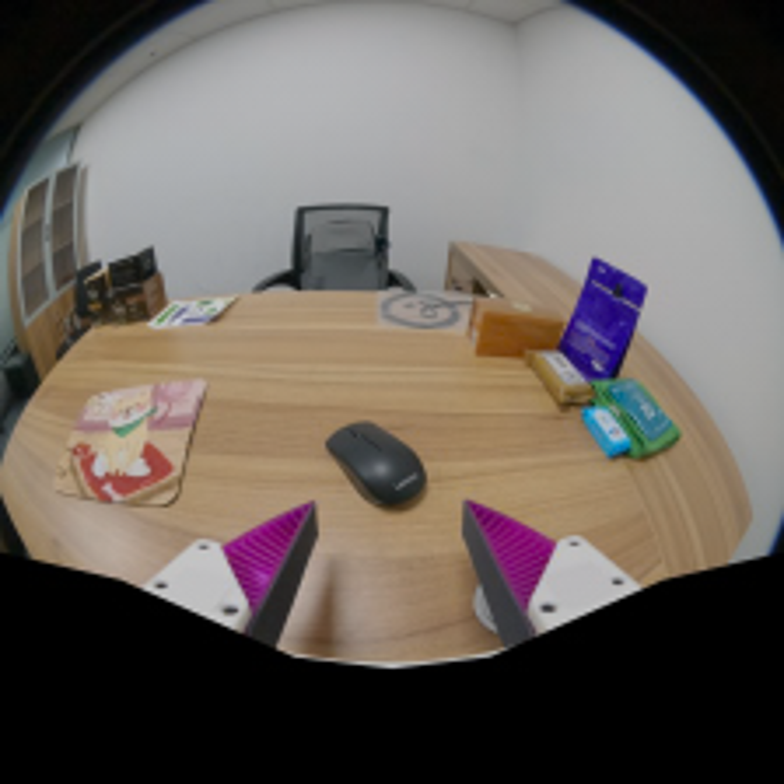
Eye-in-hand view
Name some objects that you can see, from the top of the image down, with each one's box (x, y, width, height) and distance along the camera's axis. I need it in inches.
black office chair: [252, 203, 164, 87]; 44.5 in
purple pouch: [560, 259, 88, 123]; 16.6 in
colorful paper booklet: [147, 298, 87, 31]; 22.1 in
brown snack package: [525, 350, 70, 56]; 15.0 in
green tissue pack: [592, 378, 87, 80]; 12.5 in
blue small packet: [581, 406, 49, 52]; 13.4 in
black computer mouse: [326, 420, 101, 88]; 10.2 in

